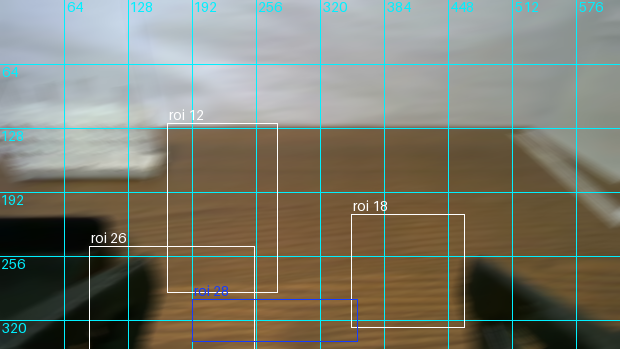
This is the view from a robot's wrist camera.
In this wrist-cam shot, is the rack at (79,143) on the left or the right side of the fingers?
To line up with the rack at (79,143), the gripper must shift left.
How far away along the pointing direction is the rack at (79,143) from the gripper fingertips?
Ignoring sideways offset, the rack at (79,143) is ahead of the fingertips along the gripper's axis by 27.9 centimetres.
